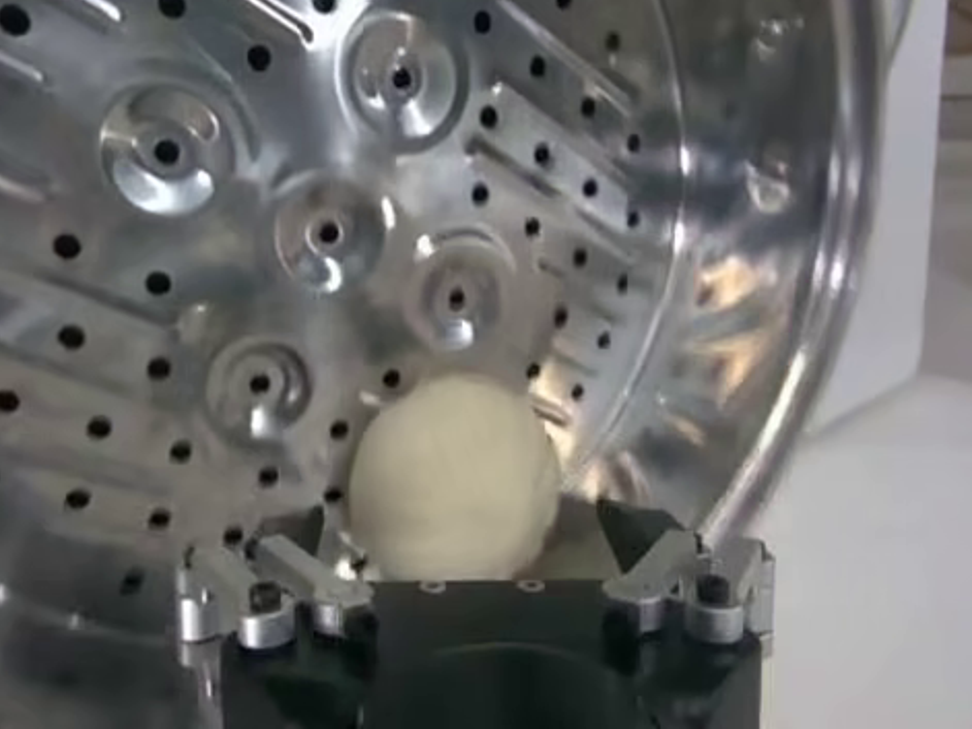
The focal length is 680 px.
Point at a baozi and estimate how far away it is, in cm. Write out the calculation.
Location: (450, 476)
Edge pixels: (349, 477), (560, 477)
Apparent span = 560 - 349 = 211 px
Real span ≈ 7.8 cm
Depth = focal length × real span / apparent span = 680 × 7.8 / 211 = 25.1 cm
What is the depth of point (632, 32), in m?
0.235
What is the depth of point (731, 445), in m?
0.240
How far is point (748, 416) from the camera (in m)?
0.234
